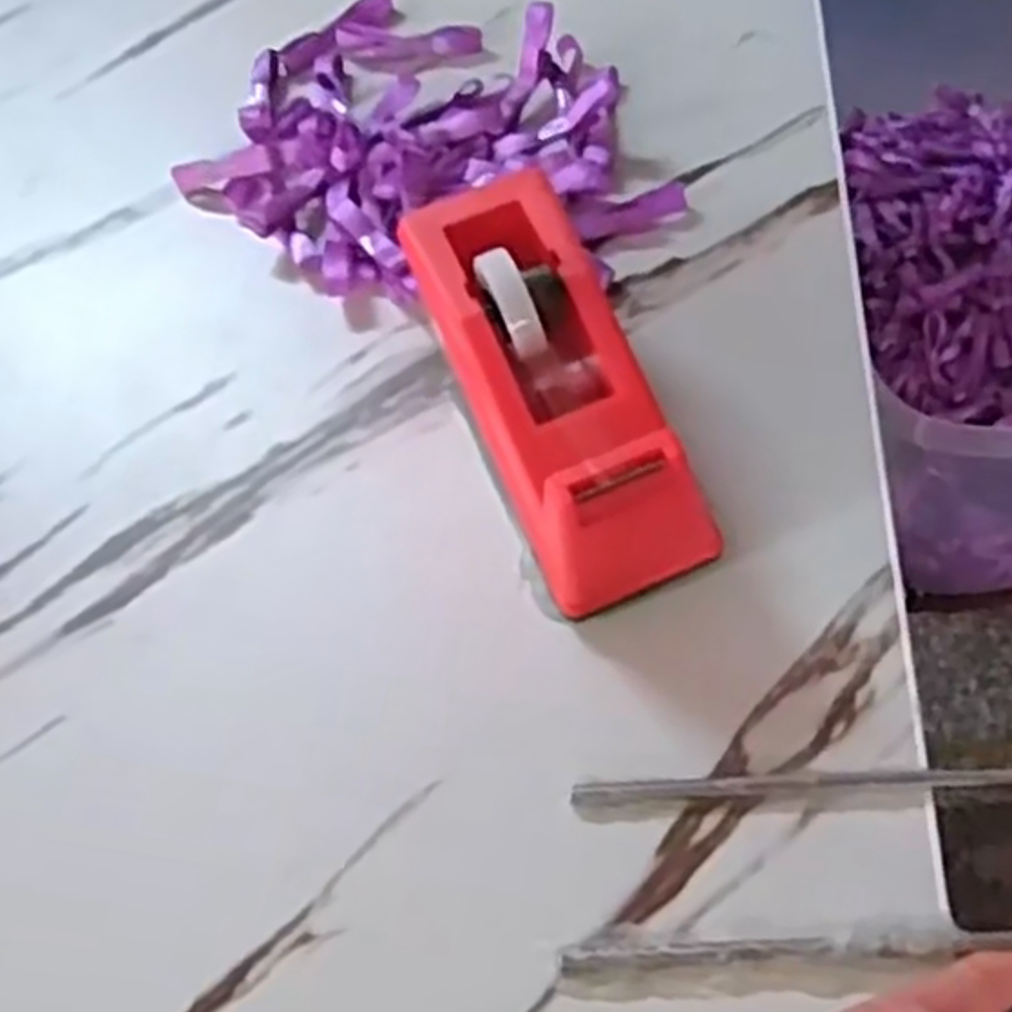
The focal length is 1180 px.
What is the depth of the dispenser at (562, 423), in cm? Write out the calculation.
Edges: (466, 190), (647, 590)
True span ≈ 15.7 cm
Apparent span = √((647 - 466)² + (590 - 190)²) = 439 px
Distance from the camera = focal length × true span / apparent span = 1180 × 15.7 / 439 = 42.2 cm
